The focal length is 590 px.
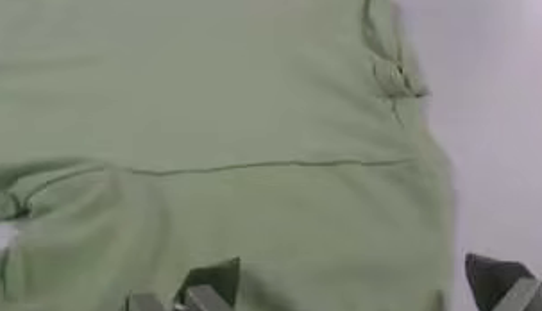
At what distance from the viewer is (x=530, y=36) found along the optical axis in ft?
1.649

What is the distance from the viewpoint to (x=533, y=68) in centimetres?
44.7

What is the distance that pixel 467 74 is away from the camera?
0.427 meters

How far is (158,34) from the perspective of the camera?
1.411 ft

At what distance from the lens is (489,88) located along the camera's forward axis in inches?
16.13

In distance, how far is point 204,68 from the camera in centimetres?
39.6

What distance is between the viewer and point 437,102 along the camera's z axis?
38.5 centimetres

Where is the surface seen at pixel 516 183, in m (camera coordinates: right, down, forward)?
(0.139, 0.015, 0.315)

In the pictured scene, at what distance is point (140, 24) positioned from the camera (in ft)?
1.455

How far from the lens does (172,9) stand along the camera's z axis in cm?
46.6
